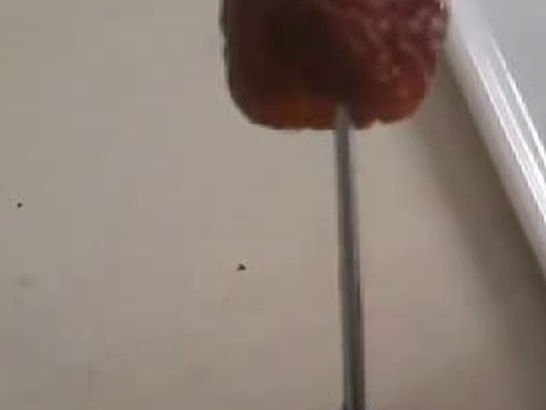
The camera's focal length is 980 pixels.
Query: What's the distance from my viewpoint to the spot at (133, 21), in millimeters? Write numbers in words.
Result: Two hundred fifty-three millimetres.
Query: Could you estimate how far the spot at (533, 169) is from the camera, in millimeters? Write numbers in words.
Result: Two hundred sixty-six millimetres.
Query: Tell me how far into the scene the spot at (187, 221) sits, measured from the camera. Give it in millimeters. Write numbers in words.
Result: Two hundred forty-seven millimetres.
